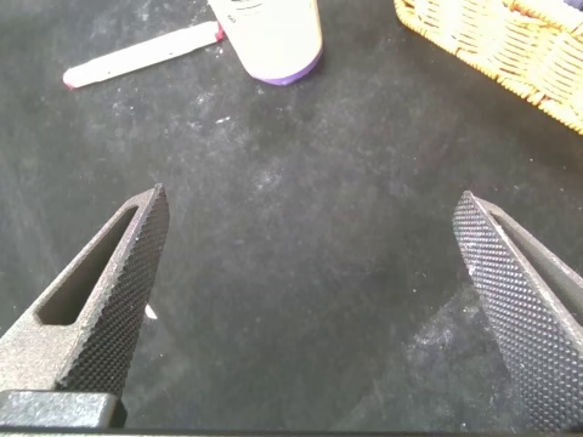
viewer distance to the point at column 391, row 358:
22 cm
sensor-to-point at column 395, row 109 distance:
27 cm
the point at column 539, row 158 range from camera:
23 cm
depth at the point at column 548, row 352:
8 cm
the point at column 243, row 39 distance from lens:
26 cm
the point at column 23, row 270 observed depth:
31 cm
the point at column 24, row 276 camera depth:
31 cm
